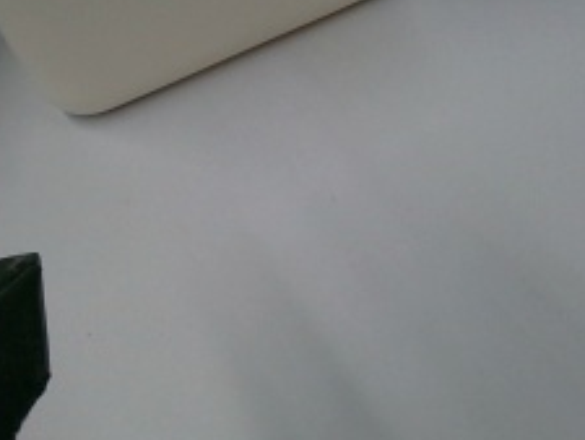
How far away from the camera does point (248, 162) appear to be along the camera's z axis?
0.292 m

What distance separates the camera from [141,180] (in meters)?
0.292

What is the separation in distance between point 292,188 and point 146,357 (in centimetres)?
10.5

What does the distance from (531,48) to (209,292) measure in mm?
226

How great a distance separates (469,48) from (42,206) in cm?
25.2

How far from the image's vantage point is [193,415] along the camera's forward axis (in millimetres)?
212

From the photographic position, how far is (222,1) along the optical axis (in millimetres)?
305

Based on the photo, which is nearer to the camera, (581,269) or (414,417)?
(414,417)

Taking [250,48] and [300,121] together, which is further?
[250,48]

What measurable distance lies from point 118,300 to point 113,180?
75 mm

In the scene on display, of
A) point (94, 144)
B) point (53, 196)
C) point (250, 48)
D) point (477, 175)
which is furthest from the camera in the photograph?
point (250, 48)

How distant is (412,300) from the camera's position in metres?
0.233

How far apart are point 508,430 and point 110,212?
0.201 m

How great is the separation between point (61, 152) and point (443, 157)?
0.206 m

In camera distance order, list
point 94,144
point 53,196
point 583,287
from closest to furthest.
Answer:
point 583,287 < point 53,196 < point 94,144

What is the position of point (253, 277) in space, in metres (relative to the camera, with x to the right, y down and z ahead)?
(-0.017, 0.025, 0.248)

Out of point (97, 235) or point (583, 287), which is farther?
point (97, 235)

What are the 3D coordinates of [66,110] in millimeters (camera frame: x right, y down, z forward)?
(-129, -62, 316)

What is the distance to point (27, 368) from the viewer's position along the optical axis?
0.258ft

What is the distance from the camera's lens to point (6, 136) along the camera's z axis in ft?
1.067

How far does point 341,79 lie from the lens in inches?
12.77

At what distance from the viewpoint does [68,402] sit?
0.221 metres

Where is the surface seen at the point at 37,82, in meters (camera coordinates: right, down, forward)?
(-0.138, -0.074, 0.299)
